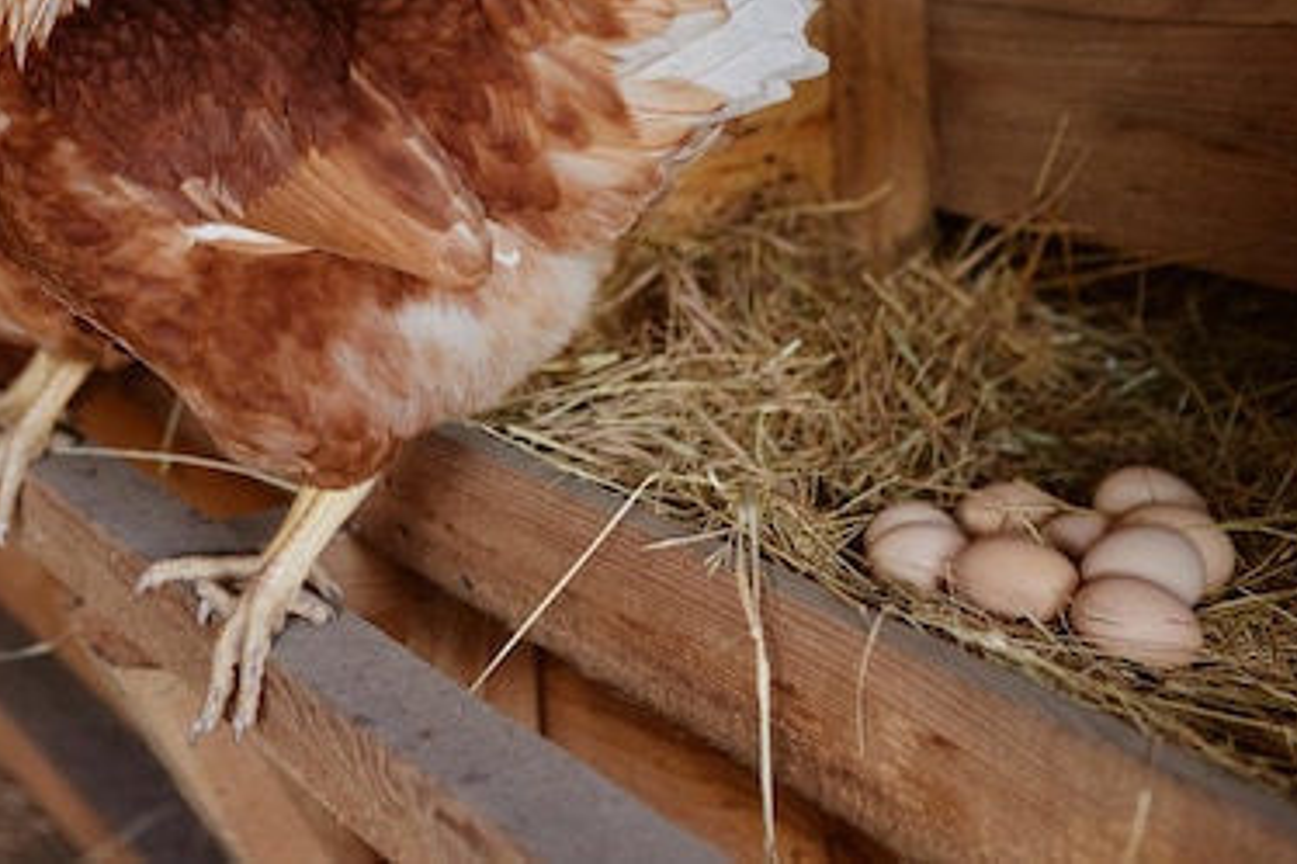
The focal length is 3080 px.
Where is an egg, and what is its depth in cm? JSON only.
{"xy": [1149, 560], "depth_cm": 131.3}
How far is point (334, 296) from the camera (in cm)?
141.1
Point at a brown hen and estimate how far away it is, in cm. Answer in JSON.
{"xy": [320, 126], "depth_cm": 137.7}
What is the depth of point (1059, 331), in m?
1.662
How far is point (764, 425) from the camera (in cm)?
149.8
